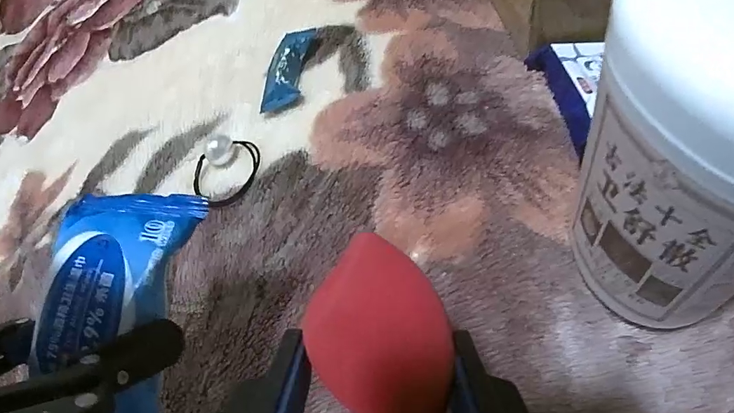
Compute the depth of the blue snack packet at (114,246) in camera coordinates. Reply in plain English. The blue snack packet at (114,246) sits 6 inches from the camera.
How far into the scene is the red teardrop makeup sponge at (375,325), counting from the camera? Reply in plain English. The red teardrop makeup sponge at (375,325) has a depth from the camera of 4 inches.
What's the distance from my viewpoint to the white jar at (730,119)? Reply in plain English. The depth of the white jar at (730,119) is 3 inches.
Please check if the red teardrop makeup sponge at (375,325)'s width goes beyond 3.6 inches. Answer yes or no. No
